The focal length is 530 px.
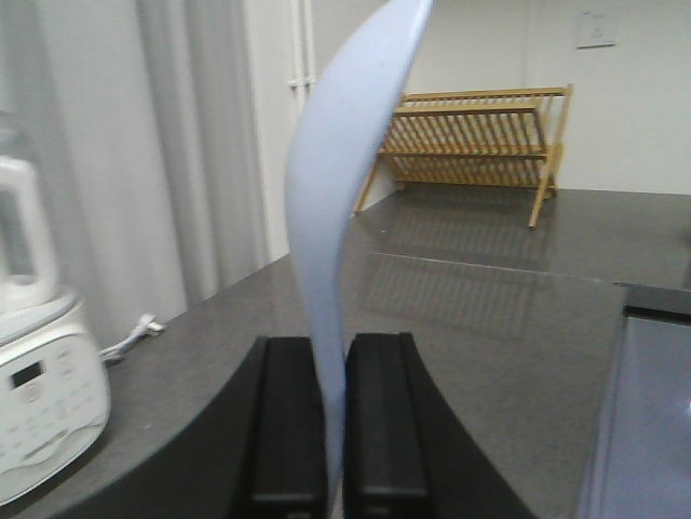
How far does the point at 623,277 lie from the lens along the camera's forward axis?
892 millimetres

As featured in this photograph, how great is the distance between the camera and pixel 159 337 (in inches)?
32.72

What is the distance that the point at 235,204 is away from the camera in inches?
40.36

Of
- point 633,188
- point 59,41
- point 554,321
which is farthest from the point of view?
point 633,188

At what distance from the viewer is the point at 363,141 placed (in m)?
0.09

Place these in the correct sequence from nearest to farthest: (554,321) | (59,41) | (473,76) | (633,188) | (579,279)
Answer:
(59,41)
(554,321)
(579,279)
(633,188)
(473,76)

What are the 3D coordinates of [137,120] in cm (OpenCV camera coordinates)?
(-28.7, -17.2, 79.7)

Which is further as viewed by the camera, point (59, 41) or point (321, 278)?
point (59, 41)

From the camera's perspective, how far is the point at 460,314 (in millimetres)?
848

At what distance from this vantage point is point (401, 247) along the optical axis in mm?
1132

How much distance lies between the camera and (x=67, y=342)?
0.54 m

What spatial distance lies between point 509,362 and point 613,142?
0.89 metres

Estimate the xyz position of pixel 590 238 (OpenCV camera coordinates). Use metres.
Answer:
(0.514, 0.003, 1.073)

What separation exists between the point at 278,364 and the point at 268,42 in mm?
992

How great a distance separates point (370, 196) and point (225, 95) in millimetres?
574

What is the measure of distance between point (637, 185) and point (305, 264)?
1478 millimetres

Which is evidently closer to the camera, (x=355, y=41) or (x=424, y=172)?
(x=355, y=41)

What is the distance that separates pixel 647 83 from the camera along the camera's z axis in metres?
1.28

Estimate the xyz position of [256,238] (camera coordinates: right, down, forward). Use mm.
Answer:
(-150, 3, 1064)

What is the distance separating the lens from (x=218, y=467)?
0.07 meters

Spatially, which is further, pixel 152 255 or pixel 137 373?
pixel 152 255

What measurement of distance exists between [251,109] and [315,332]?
37.60 inches

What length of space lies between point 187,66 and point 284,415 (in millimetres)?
860
